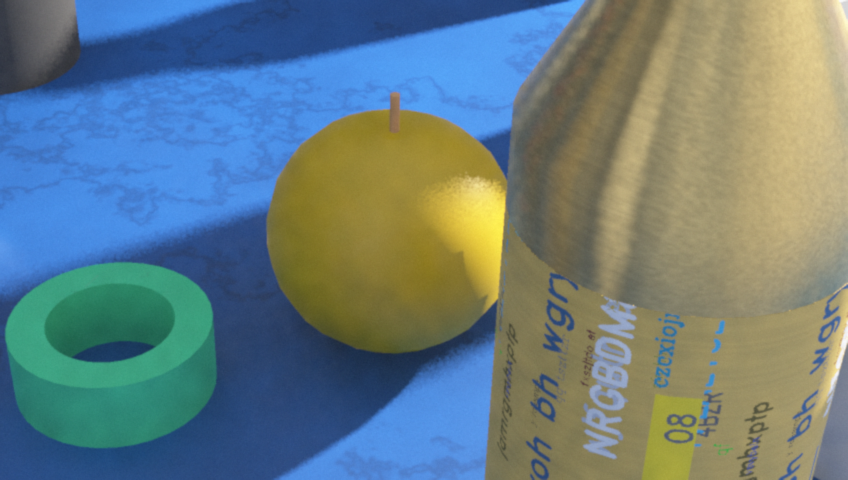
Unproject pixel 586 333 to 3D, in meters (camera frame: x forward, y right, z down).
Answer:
(0.234, 0.027, 0.015)

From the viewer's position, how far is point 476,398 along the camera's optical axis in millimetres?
364

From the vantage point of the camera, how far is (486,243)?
1.147 ft

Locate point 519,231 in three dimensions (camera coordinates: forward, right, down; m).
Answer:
(0.241, 0.016, -0.001)

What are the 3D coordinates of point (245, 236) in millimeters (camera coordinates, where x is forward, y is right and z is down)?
(420, -53, -1)

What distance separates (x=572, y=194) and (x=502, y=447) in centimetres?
6.5

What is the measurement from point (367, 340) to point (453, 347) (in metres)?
0.033

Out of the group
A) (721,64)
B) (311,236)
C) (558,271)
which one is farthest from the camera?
(311,236)

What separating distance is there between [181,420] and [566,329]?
144 mm

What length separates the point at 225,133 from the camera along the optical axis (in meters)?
0.469

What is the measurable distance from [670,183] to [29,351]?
7.41 inches

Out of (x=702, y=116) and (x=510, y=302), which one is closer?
(x=702, y=116)

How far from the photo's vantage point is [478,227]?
34.8 cm

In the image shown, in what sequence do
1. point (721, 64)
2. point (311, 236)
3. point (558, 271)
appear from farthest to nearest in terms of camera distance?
point (311, 236)
point (558, 271)
point (721, 64)

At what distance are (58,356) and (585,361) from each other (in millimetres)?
156

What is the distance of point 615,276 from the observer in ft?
0.738

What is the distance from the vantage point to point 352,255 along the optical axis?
0.341 m

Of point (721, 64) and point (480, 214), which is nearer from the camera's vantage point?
point (721, 64)

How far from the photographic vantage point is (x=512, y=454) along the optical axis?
0.867 ft

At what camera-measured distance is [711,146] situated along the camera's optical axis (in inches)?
8.40

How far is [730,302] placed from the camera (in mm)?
223

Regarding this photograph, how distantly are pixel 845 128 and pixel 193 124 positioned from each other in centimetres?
29.1
